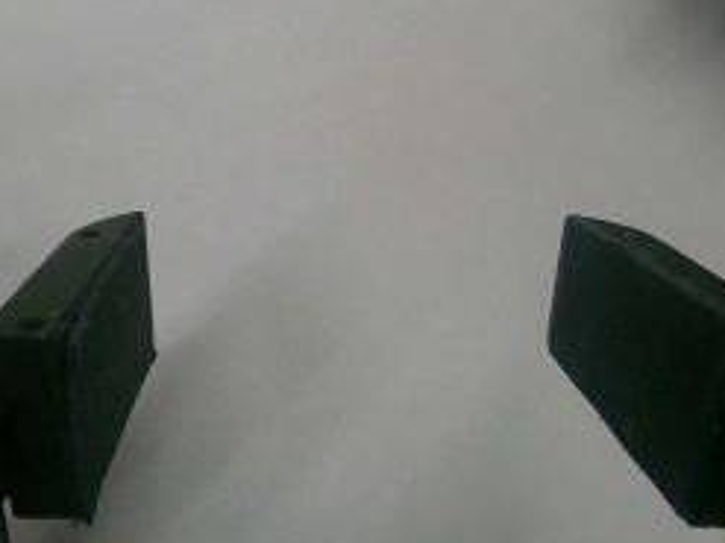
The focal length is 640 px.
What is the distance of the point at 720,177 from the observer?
26.2 cm

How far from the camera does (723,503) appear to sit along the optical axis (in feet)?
0.269

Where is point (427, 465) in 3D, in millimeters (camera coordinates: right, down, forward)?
(14, 43, 144)

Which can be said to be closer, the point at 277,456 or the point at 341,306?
the point at 277,456

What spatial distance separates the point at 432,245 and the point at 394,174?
2.4 centimetres

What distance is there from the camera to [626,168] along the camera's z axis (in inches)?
9.47

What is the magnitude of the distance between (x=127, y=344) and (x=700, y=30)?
334 millimetres

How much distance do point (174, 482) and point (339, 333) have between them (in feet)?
0.169

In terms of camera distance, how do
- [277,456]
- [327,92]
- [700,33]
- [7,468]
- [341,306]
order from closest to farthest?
1. [7,468]
2. [277,456]
3. [341,306]
4. [327,92]
5. [700,33]

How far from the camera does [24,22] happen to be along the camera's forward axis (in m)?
0.156

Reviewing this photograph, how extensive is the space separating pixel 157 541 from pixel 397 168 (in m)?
0.120

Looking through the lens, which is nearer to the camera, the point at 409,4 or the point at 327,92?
the point at 327,92

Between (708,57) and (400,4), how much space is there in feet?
0.547

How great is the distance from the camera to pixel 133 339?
0.293ft

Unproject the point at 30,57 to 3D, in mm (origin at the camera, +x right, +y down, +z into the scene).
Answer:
(-85, -55, 151)

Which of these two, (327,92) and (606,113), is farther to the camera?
(606,113)

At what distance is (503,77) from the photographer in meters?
0.239

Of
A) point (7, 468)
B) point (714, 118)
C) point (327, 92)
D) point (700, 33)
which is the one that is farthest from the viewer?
point (700, 33)

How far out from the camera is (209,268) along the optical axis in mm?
144

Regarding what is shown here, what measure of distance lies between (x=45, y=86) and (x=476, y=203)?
12.5 centimetres

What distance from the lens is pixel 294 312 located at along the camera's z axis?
0.487ft

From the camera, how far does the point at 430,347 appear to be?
6.34 inches

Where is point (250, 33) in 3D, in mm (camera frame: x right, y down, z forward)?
(-35, -74, 192)
